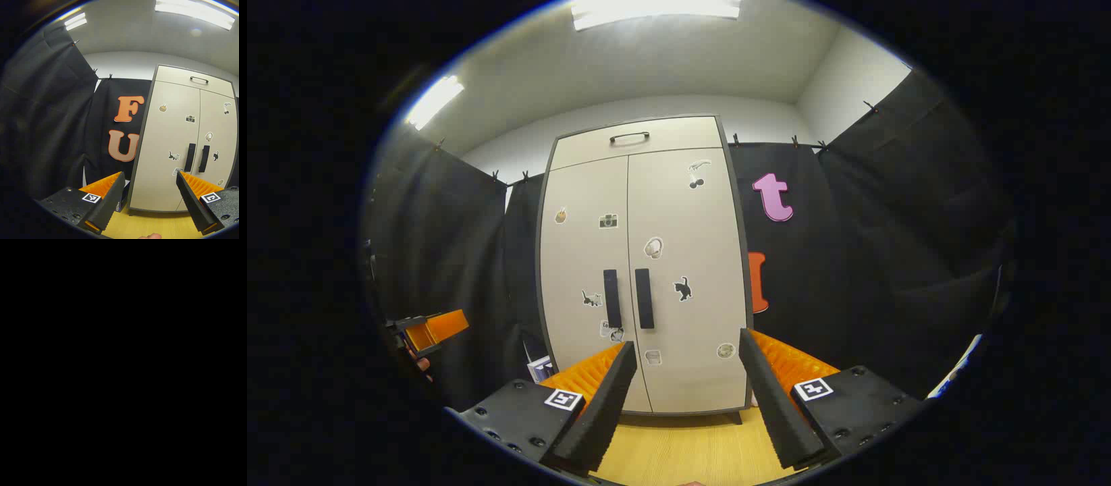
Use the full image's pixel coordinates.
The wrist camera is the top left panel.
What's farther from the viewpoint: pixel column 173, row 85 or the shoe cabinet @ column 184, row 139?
Pixel column 173, row 85 is deeper.
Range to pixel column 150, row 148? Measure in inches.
Depth: 17.4 inches.
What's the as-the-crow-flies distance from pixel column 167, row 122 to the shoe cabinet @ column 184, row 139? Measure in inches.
4.8 inches
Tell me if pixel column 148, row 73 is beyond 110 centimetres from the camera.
Yes.
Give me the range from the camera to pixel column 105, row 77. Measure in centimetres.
Its depth is about 132.1 centimetres.
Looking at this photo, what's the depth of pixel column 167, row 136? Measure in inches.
The camera is 17.0 inches from pixel column 167, row 136.
